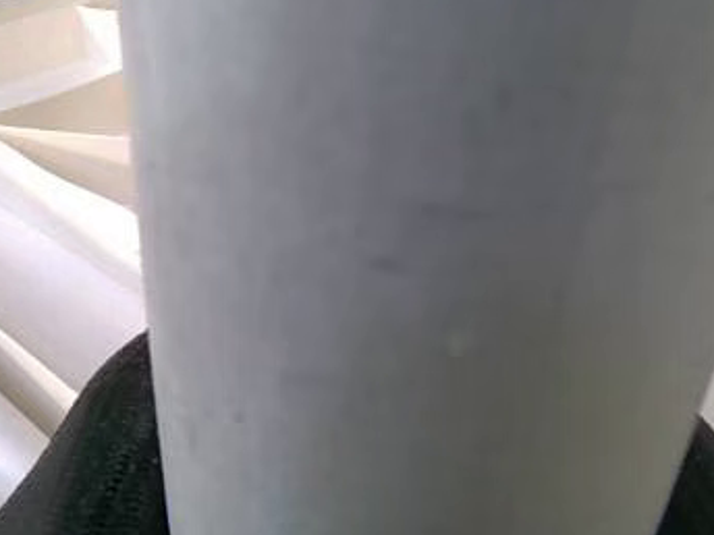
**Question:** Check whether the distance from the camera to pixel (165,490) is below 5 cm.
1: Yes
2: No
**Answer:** 2

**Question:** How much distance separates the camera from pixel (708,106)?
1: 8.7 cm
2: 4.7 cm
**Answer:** 2

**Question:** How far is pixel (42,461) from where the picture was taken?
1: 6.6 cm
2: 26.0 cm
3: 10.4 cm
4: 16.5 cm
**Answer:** 1

